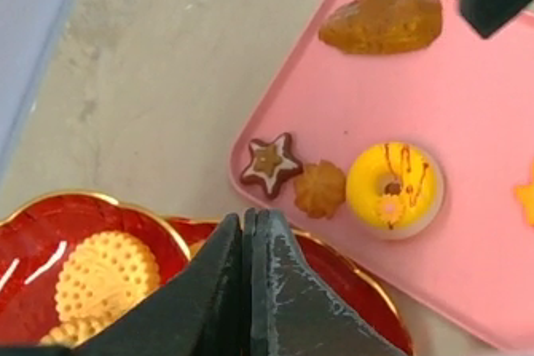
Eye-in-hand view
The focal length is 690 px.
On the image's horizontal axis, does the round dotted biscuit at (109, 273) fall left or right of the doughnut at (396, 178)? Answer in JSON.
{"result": "left"}
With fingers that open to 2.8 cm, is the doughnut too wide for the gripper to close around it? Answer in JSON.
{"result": true}
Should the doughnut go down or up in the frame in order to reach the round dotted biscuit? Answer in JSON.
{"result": "down"}
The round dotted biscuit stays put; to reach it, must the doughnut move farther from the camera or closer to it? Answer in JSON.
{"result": "closer"}
